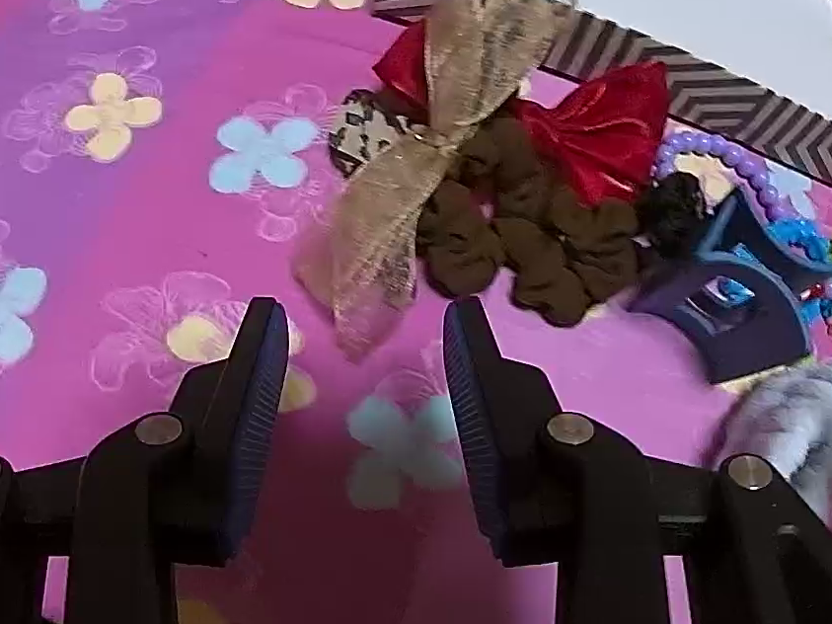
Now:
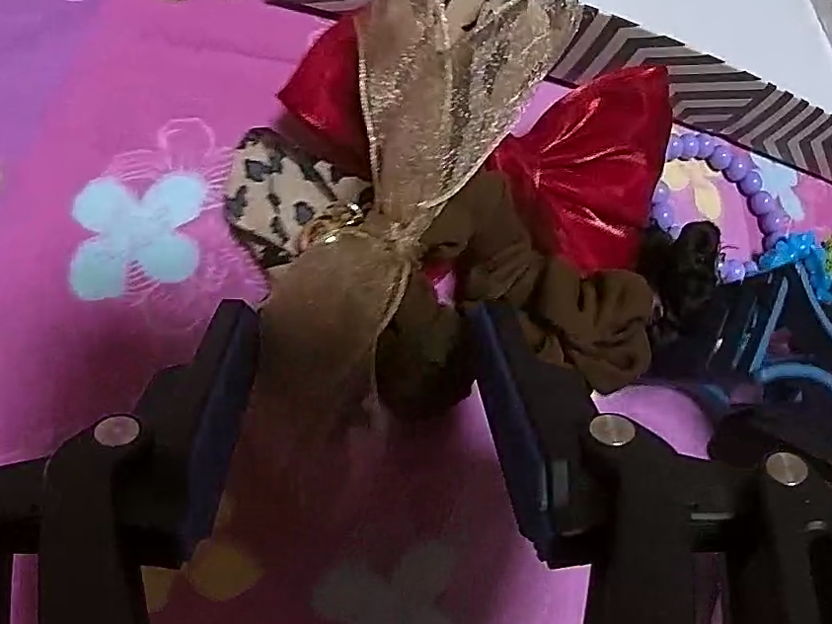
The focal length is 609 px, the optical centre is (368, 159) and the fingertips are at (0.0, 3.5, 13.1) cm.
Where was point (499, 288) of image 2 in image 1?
[518, 204]
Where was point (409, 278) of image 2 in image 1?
[447, 173]
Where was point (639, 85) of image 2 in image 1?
[641, 74]
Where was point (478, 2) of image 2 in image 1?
out of view
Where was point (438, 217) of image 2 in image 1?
[471, 137]
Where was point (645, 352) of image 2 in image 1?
[631, 264]
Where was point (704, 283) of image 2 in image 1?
[679, 213]
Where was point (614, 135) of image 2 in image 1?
[620, 109]
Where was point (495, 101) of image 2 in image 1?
[511, 57]
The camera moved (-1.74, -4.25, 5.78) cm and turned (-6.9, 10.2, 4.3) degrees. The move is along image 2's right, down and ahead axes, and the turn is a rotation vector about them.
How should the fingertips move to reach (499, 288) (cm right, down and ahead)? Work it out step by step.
Match in image 1: (518, 204)
Lens distortion: small
Corrected for the turn = (518, 204) rotated by (6.9, -10.2, -4.3) degrees = (407, 123)
Disparity in y = 123 - 288 = -165 px
Pixels from centre = 123 - 159 = -36 px
Depth = (focal length * move down - pixels from centre * move ahead) / disparity = (609 * (-4.25) - (-36) * 5.78) / (-165) = (-2588.25 - (-208.08)) / (-165) = -2380.17 / (-165) = 14.4 cm
Right of the camera ≈ 3.2 cm
Down from the camera ≈ 3.2 cm
Offset = (right, down, depth) - fingertips = (3.2, 3.2, 14.4) - (0.0, 3.5, 13.1) = (3.2, -0.3, 1.3) cm
Would the fingertips close on that exact spot? maybe
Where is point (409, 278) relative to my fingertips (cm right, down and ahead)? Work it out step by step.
Match in image 1: (447, 173)
Lens distortion: small
Corrected for the turn = (447, 173) rotated by (6.9, -10.2, -4.3) degrees = (336, 98)
Disparity in y = 98 - 278 = -180 px
Pixels from centre = 98 - 159 = -61 px
Depth = (focal length * move down - pixels from centre * move ahead) / disparity = (609 * (-4.25) - (-61) * 5.78) / (-180) = (-2588.25 - (-352.58)) / (-180) = -2235.67 / (-180) = 12.4 cm
Right of the camera = (x - centre x) * depth / focal length = (409 - 368) * 12.4 / 609 = 0.8 cm
Down from the camera = (y - centre y) * depth / focal length = (278 - 159) * 12.4 / 609 = 2.4 cm
Offset = (right, down, depth) - fingertips = (0.8, 2.4, 12.4) - (0.0, 3.5, 13.1) = (0.8, -1.1, -0.7) cm
Would the fingertips close on that exact spot? maybe
